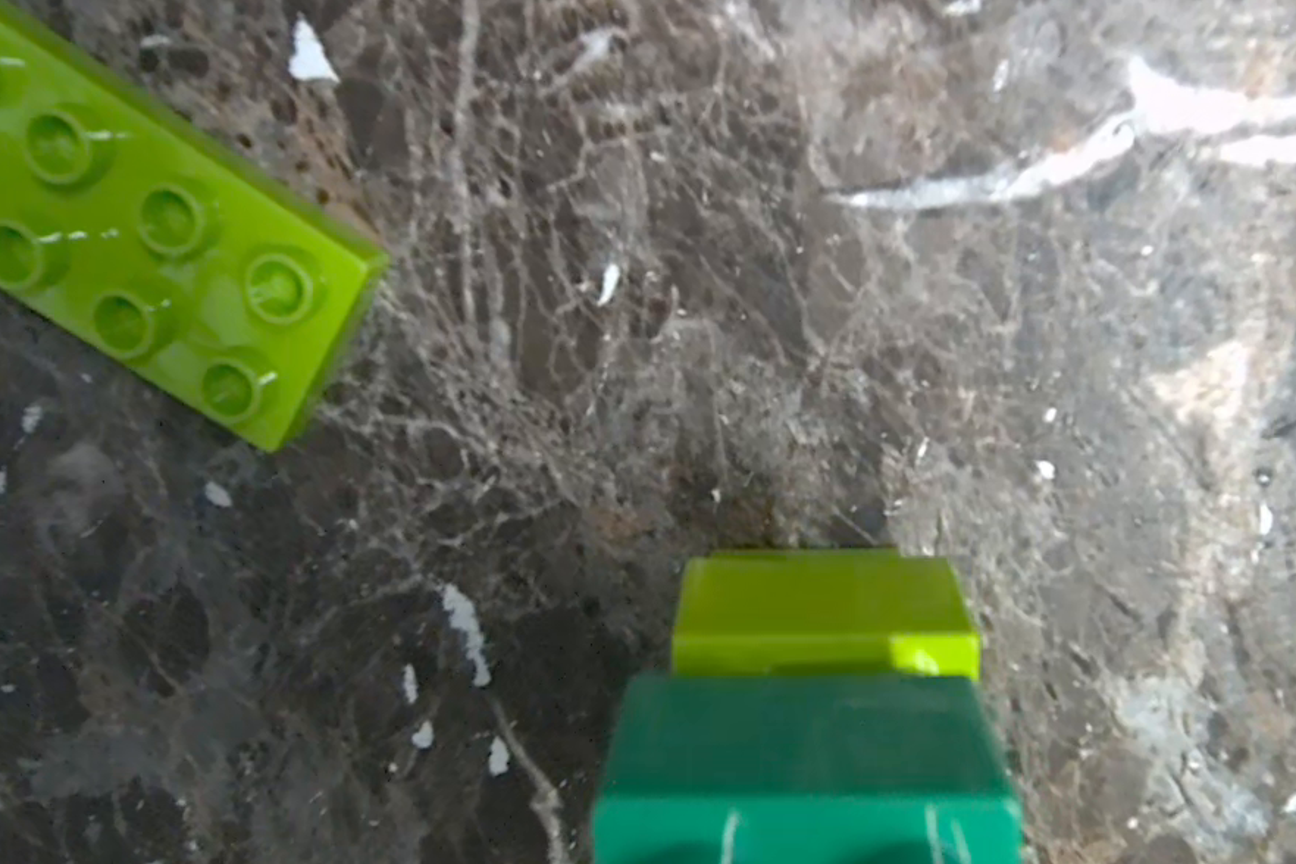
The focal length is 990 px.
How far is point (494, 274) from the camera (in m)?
0.149
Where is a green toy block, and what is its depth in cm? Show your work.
Pixel: (28, 165)
Opposite edges: (46, 317), (173, 114)
Span in the image = √((173 - 46)² + (317 - 114)²) = 239 px
Real span ≈ 3.3 cm
Distance from the camera = focal length · real span / span in the image = 990 · 3.3 / 239 = 13.7 cm
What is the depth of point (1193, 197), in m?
0.146
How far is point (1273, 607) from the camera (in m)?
0.164
